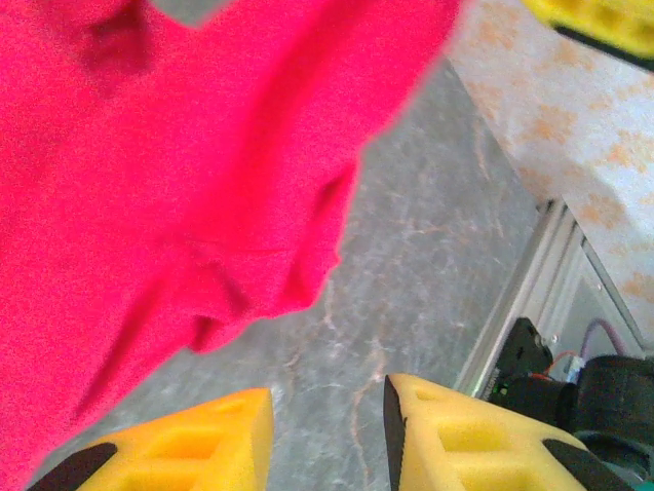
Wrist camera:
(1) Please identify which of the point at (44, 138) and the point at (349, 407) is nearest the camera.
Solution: the point at (44, 138)
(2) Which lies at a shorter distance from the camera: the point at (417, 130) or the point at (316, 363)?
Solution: the point at (316, 363)
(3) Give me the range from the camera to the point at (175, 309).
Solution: 7.9 in
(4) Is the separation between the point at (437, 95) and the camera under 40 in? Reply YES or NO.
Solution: YES
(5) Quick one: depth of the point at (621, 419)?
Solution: 11.3 in
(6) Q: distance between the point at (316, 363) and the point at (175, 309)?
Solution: 5.0 in
